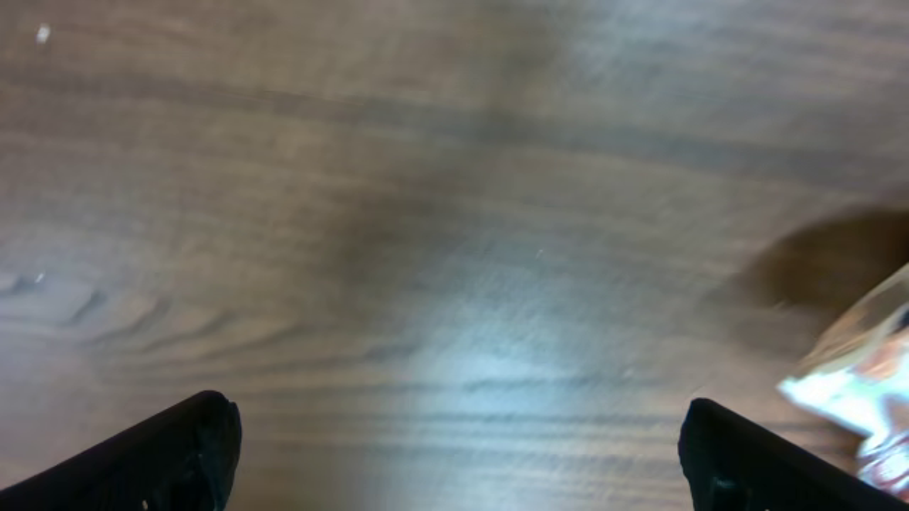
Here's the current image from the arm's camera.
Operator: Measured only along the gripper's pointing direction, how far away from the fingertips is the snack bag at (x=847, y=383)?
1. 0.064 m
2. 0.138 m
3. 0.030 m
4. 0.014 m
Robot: 3
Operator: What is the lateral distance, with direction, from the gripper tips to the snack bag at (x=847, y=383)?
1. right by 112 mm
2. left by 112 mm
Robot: 1
